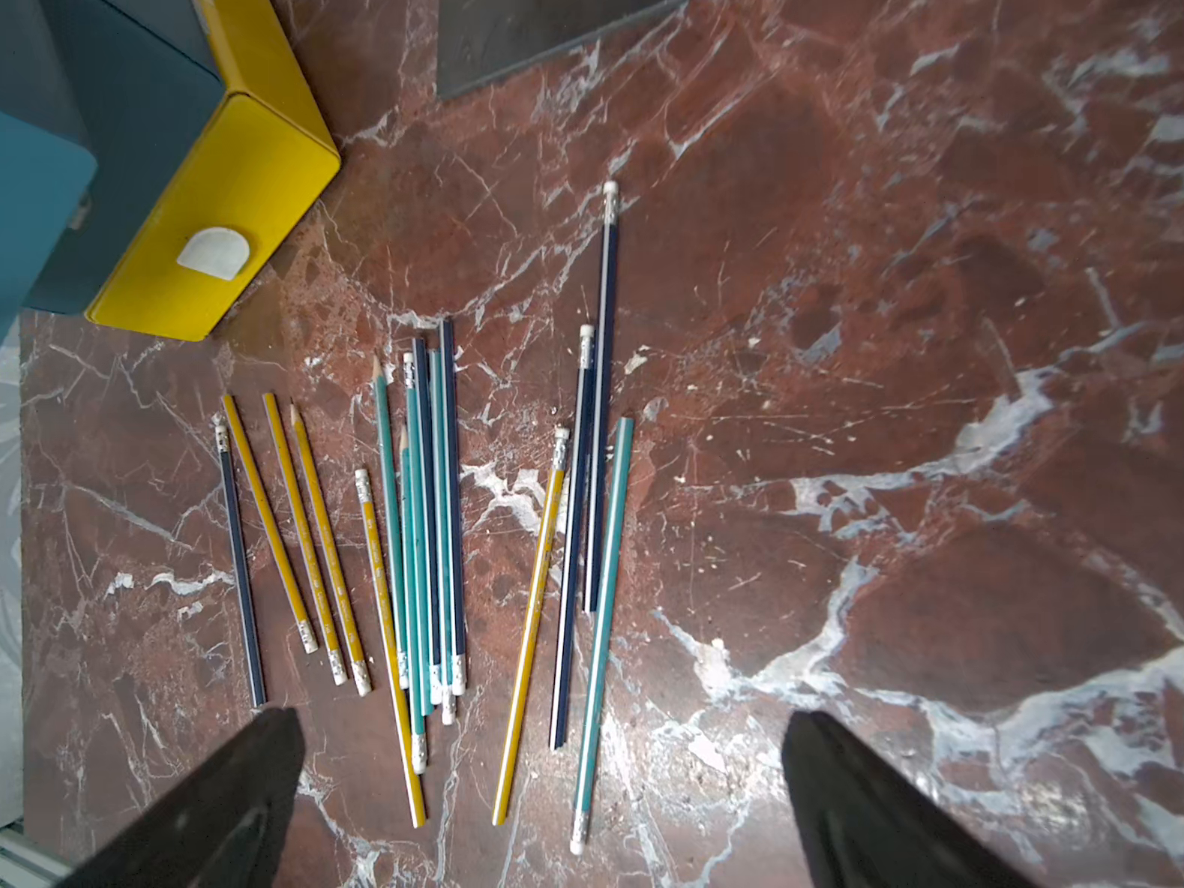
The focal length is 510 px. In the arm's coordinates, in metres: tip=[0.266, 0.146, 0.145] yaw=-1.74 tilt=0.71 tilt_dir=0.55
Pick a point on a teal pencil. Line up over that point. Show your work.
Teal pencil: pixel (625, 424)
Spot straight below the gripper: (703, 583)
Gap right in the image ≈ -0.032 m
Gap up in the image ≈ 0.064 m
Image right, in the arm's axes = (cos(yaw), sin(yaw)) = (cos(-1.74), sin(-1.74)) = (-0.168, -0.986)
Image up, in the arm's axes = (-sin(yaw), cos(yaw)) = (0.986, -0.168)
Move = gap right * image right + gap up * image up = -0.032 * (-0.168, -0.986) + 0.064 * (0.986, -0.168) = (0.068, 0.021) m
Goal = tip + move = (0.266, 0.146) + (0.068, 0.021) = (0.334, 0.167) m
Length of the move = sqrt(0.068^2 + 0.021^2) = 0.071 m
Lined up before the move (within 0.02 m)? 0.071 >= 0.02, so no
